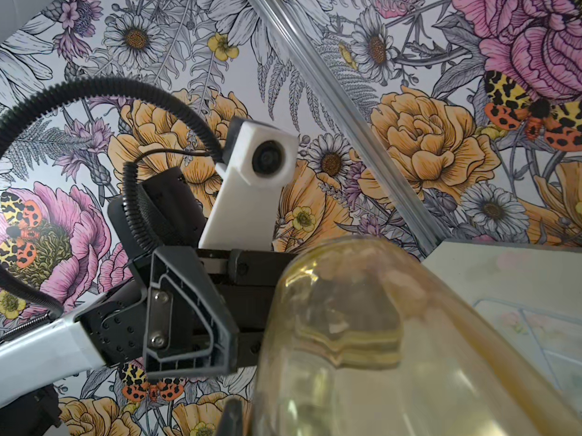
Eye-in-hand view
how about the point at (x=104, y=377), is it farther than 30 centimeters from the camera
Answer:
Yes.
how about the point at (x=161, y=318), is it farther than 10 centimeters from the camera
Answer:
Yes.
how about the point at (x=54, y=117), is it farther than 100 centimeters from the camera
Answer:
No.
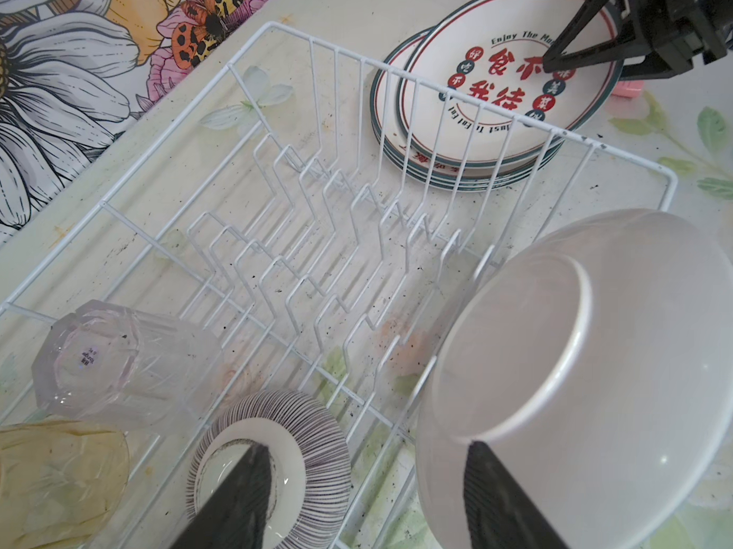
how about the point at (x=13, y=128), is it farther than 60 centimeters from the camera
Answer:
No.
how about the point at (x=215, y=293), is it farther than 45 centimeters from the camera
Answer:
No.
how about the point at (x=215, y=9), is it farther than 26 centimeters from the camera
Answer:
Yes.
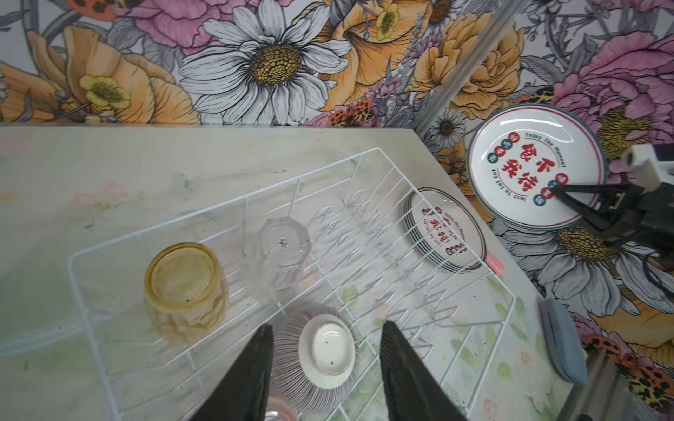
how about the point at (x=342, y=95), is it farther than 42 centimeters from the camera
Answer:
Yes.
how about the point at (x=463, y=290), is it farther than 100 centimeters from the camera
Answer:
No.
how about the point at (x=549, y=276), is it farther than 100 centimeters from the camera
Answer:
No.
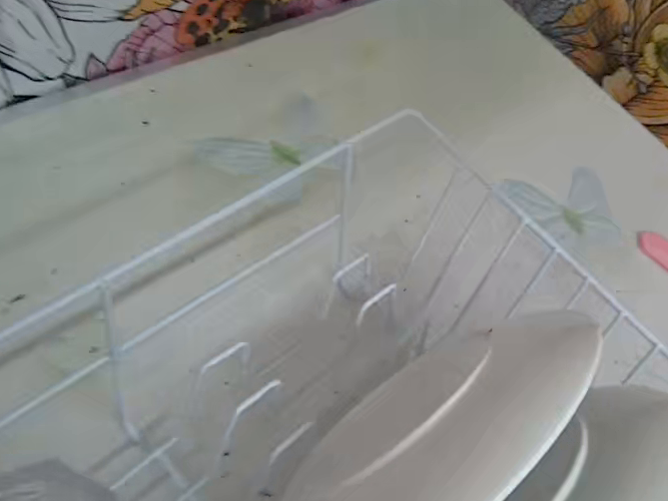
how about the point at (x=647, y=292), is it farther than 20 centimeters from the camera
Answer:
Yes.
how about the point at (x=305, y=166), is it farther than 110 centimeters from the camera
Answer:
No.
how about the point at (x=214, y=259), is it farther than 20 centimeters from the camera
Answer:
Yes.
